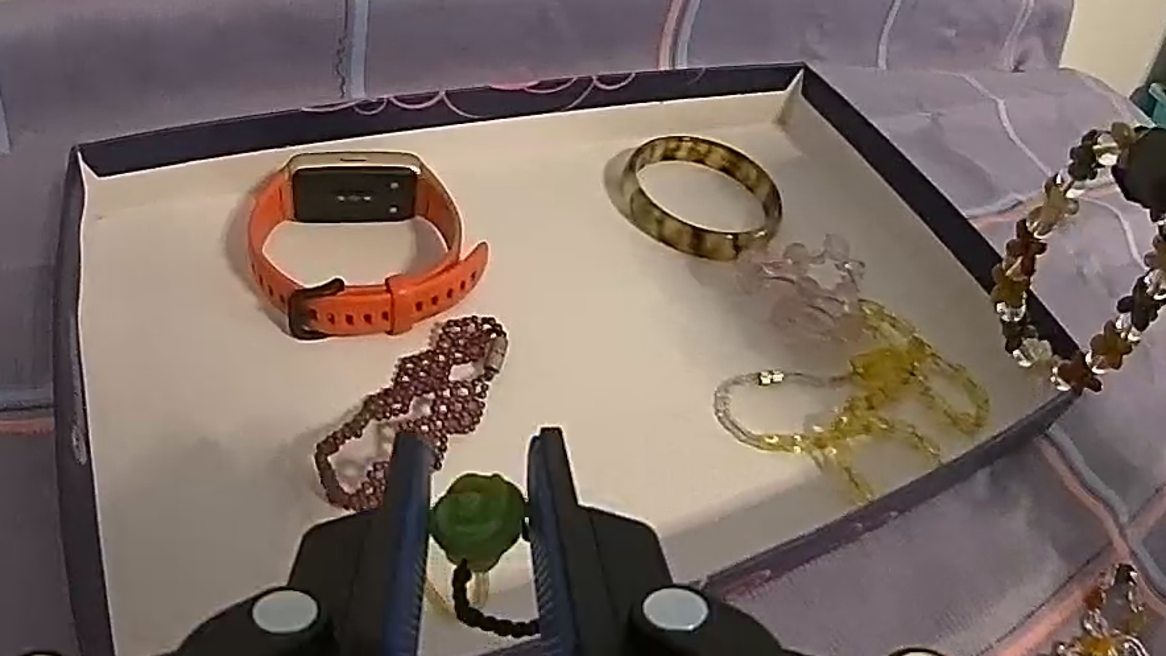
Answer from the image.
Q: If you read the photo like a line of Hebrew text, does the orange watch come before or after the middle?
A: after
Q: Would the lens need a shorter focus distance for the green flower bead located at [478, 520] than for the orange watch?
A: yes
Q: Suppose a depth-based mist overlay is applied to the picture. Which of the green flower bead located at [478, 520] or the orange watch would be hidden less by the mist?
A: the green flower bead
